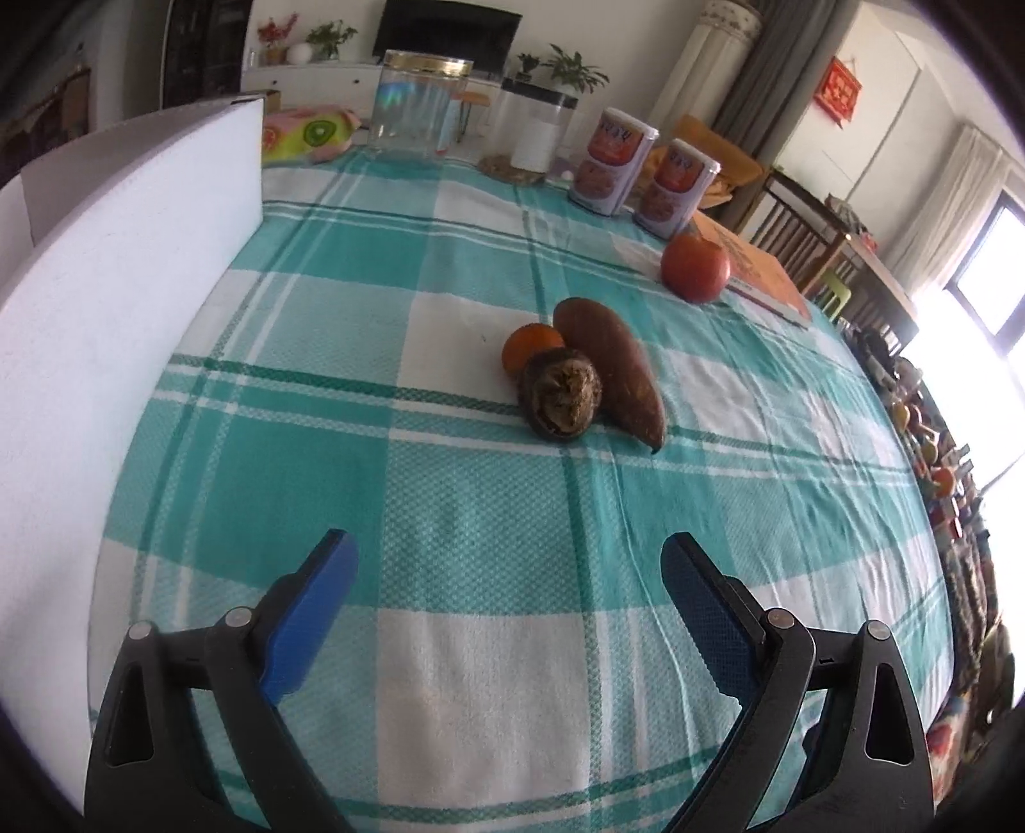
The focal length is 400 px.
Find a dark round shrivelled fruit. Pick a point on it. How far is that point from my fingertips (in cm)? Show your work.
Where the fingertips would meet: at (506, 527), depth ~ 13.1 cm
Dark round shrivelled fruit: at (563, 393), depth ~ 17.0 cm
Forward = object depth - fingertip depth = 17.0 - 13.1 = 3.9 cm
Right of the fingertips ~ 2.4 cm
Down from the fingertips ~ -4.8 cm
Distance = sqrt(forward**2 + right**2 + down**2) = sqrt(3.9**2 + 2.4**2 + (-4.8)**2) = 6.6 cm
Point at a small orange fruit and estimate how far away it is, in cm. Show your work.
Pixel: (524, 345)
Opposite edges: (502, 365), (553, 328)
Apparent size = sqrt((553 - 502)**2 + (365 - 328)**2) = 63 px
Real size ~ 3.1 cm
Distance = focal length * real size / apparent size = 400 * 3.1 / 63 = 19.7 cm
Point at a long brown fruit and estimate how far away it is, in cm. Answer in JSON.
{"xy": [611, 366], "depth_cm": 19.3}
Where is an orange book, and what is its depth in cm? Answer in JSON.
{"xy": [762, 270], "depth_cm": 42.9}
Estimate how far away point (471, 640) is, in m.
0.127
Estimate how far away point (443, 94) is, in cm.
28.4
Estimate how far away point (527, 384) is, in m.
0.173
